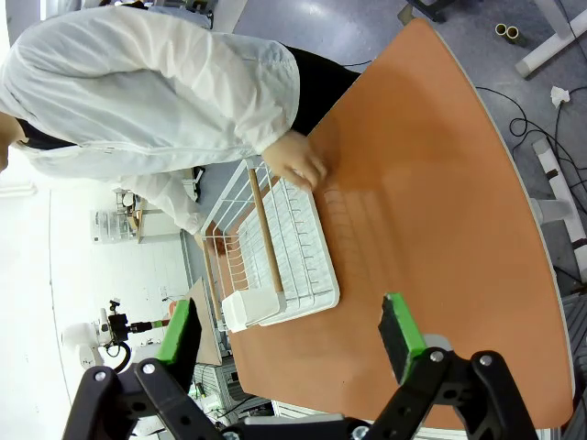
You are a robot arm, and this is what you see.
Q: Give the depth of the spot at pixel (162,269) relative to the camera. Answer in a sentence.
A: Seen from the camera, the spot at pixel (162,269) lies at a depth of 155.4 inches.
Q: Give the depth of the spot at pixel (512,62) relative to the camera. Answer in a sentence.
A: Seen from the camera, the spot at pixel (512,62) lies at a depth of 37.1 inches.
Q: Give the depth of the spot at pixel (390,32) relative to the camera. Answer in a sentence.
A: Seen from the camera, the spot at pixel (390,32) lies at a depth of 60.4 inches.
